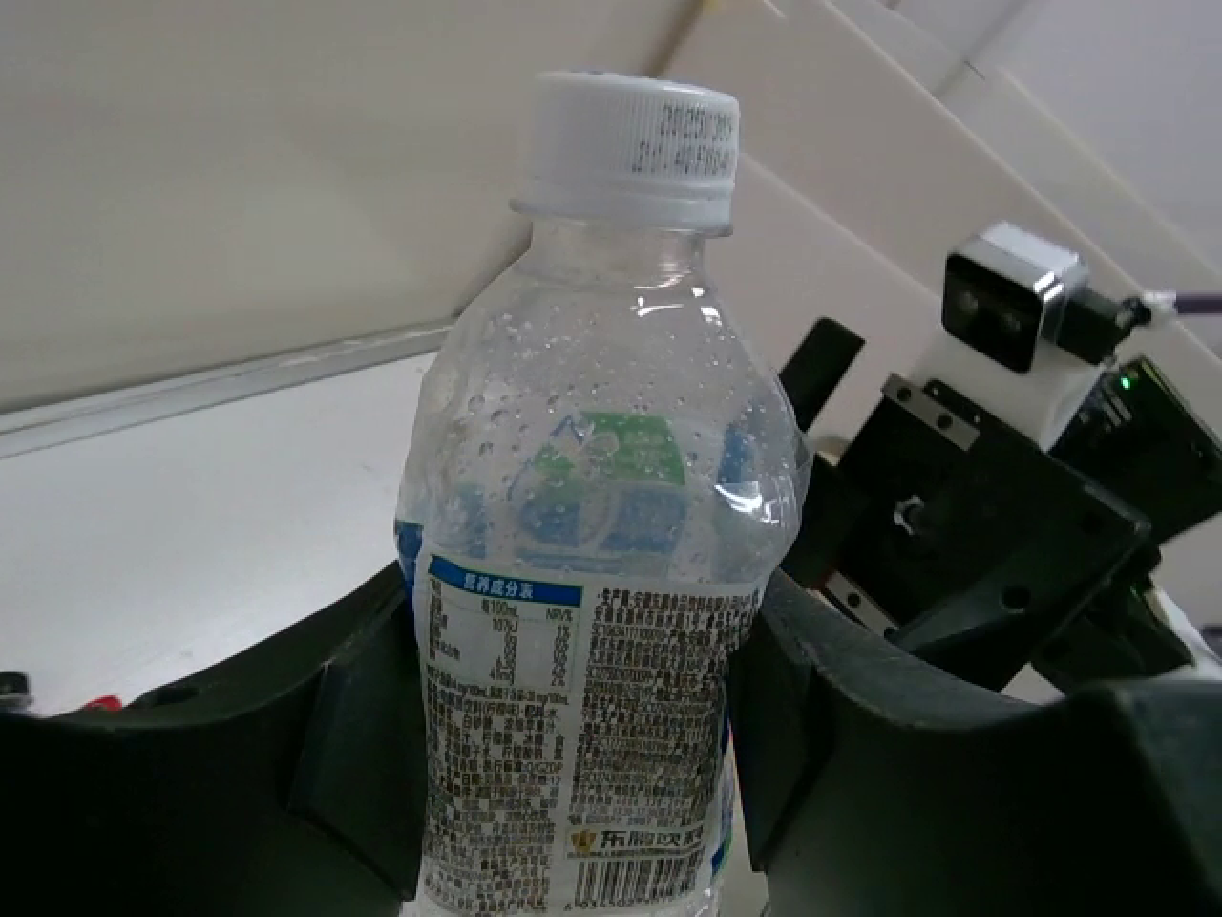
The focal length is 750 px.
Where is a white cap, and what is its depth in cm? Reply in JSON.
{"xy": [638, 151], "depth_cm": 9.7}
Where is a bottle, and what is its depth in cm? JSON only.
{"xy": [604, 476], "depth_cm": 9.8}
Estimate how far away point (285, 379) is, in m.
0.779
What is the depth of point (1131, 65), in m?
1.536
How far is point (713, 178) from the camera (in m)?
0.102
